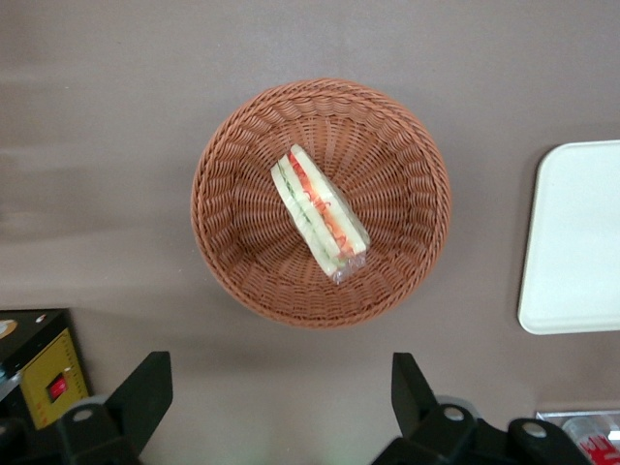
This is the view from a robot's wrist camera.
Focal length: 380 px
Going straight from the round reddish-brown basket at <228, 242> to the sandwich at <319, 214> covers 14 centimeters.
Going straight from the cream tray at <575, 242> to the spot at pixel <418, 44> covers 33 centimeters.
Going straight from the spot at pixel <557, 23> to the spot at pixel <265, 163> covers 35 centimeters.
